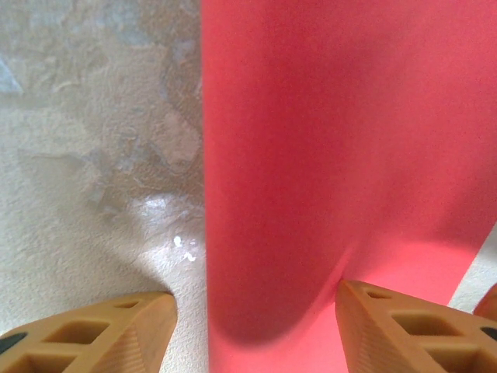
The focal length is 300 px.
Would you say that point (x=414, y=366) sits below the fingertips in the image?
yes
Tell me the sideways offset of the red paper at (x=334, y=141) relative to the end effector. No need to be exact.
right 0.02m
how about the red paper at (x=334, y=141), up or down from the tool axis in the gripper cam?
up
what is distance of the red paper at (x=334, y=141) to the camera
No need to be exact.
0.07m
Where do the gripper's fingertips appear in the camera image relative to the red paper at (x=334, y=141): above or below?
below
